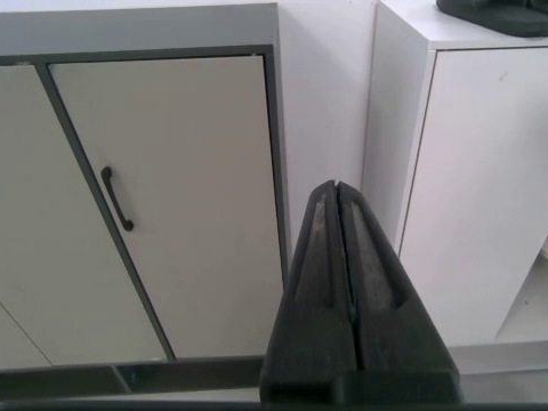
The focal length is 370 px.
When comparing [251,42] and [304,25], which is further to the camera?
[304,25]

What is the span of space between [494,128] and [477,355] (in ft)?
2.141

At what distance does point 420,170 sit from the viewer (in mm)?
526

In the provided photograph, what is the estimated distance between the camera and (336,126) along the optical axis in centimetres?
78.9

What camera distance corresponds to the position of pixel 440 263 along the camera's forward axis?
0.641 meters

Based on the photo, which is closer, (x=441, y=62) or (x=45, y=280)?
(x=441, y=62)

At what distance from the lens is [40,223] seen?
0.590 m

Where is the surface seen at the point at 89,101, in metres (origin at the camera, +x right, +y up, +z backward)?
(-0.223, 0.127, -0.475)

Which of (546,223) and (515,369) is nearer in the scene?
(546,223)

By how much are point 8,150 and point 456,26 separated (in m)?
0.599

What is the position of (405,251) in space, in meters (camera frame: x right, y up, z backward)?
(0.226, -0.079, -0.622)

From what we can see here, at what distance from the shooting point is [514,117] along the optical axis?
0.471 m

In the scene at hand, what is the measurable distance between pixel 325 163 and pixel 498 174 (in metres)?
0.390

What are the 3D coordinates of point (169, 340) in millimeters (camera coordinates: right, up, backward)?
(-214, -280, -789)

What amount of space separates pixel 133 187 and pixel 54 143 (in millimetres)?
109

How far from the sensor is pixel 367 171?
0.791m

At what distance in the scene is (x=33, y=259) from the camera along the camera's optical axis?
2.096 ft

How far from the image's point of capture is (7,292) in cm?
68.8

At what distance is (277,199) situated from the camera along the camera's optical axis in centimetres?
56.4

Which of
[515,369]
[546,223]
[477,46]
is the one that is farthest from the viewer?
[515,369]

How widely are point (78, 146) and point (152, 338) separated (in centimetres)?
44.1

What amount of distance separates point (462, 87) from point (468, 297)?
1.443ft

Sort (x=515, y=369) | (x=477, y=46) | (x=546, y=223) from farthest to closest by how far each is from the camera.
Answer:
(x=515, y=369) → (x=546, y=223) → (x=477, y=46)
